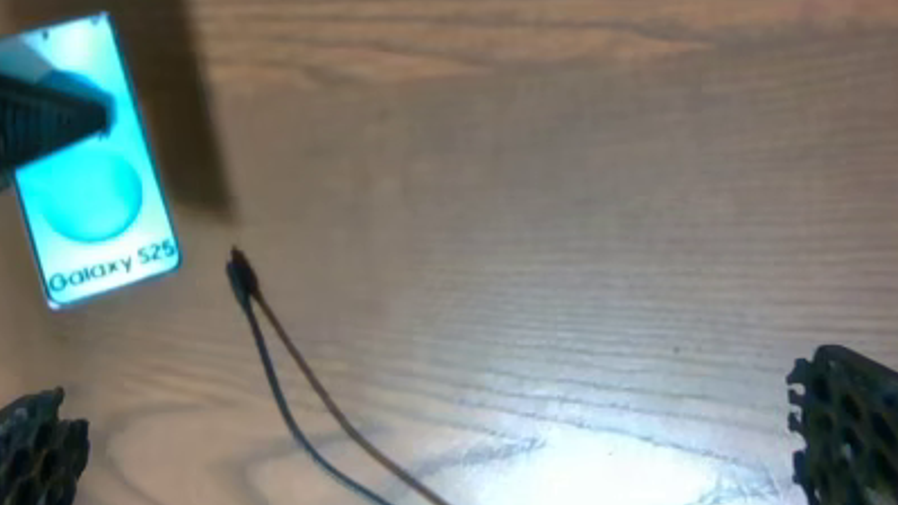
How far does the arm still need to advance before the fingertips are even with the phone?

~0.265 meters

am i left of the phone
Write 1 for yes and 0 for no.

0

